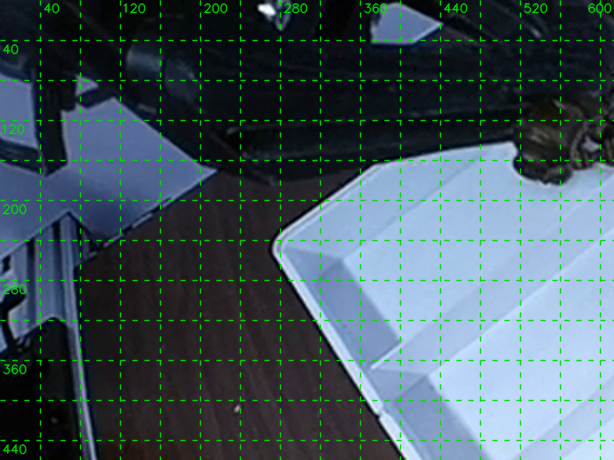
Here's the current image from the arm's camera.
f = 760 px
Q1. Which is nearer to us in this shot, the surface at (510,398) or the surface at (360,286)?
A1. The surface at (510,398), it seems.

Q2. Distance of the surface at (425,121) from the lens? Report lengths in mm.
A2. About 146mm from the camera.

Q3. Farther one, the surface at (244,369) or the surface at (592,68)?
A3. Farther: the surface at (244,369)

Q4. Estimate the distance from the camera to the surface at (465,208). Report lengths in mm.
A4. About 421mm.

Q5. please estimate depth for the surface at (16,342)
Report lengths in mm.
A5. That's 535mm.

